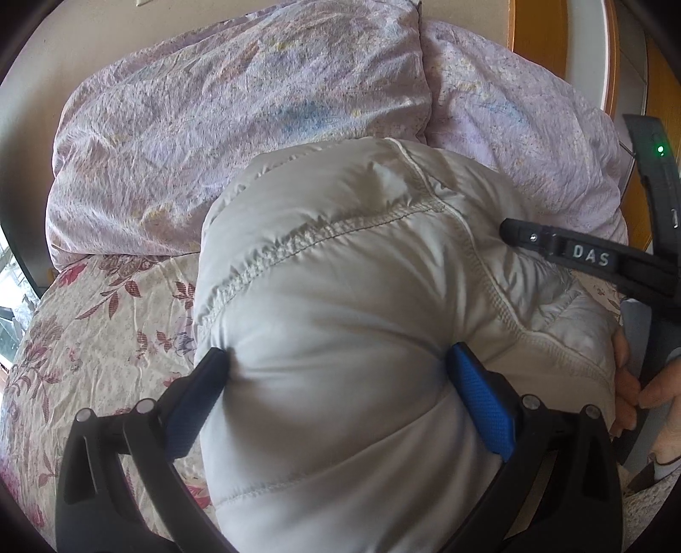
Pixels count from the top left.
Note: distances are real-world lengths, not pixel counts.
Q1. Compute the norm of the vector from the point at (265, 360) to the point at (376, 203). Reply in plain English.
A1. Somewhere around 9.0cm.

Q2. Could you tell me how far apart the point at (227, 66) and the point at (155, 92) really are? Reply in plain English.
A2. Looks like 10.0cm.

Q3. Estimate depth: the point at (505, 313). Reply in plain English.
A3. About 11.9cm from the camera.

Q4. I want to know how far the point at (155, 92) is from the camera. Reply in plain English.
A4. The camera is 19.4cm from the point at (155, 92).

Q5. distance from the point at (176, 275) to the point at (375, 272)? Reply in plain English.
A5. Around 24.1cm.

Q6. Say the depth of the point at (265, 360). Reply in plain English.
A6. Approximately 9.7cm.

